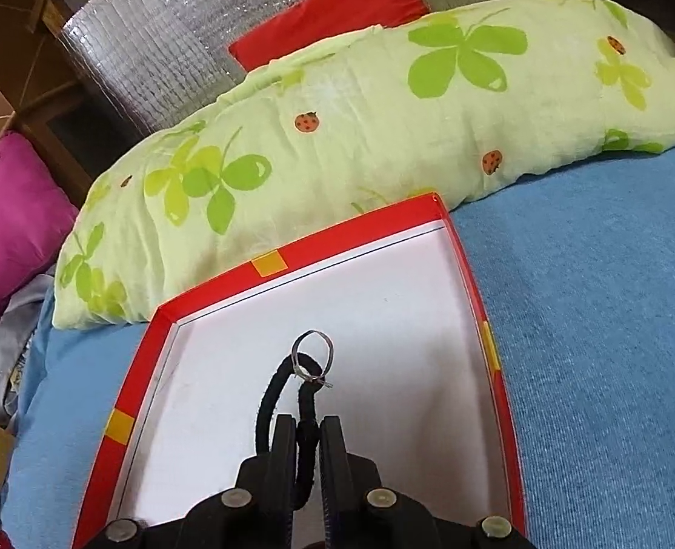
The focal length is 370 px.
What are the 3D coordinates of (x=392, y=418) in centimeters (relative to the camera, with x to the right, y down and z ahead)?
(2.8, 6.9, 16.9)

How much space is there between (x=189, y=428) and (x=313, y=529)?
12.5 centimetres

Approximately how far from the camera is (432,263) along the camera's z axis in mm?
232

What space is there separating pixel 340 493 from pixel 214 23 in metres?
0.935

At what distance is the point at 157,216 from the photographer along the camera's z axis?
0.333m

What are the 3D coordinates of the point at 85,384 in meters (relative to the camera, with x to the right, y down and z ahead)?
(-0.308, 0.126, 0.365)

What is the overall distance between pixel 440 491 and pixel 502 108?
0.233m

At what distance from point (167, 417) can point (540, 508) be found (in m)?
0.253

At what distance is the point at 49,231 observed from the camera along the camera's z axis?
59.9cm

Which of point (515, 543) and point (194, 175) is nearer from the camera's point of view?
point (515, 543)

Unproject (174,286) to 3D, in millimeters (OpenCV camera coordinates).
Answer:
(-156, 8, 334)

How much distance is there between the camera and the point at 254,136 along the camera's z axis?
0.294 metres

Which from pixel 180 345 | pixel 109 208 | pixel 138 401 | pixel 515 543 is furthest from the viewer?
pixel 109 208

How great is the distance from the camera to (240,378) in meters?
0.238

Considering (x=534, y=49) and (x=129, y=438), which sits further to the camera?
(x=129, y=438)

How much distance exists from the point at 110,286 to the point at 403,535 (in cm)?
38.1

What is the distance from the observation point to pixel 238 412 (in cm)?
21.7

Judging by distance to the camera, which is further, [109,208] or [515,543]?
[109,208]

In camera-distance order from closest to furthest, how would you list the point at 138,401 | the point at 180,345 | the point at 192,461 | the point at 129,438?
the point at 192,461, the point at 129,438, the point at 138,401, the point at 180,345

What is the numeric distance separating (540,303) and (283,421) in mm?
151

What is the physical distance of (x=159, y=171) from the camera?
347mm

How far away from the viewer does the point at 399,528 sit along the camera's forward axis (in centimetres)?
6.4

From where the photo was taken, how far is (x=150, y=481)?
20.4 cm
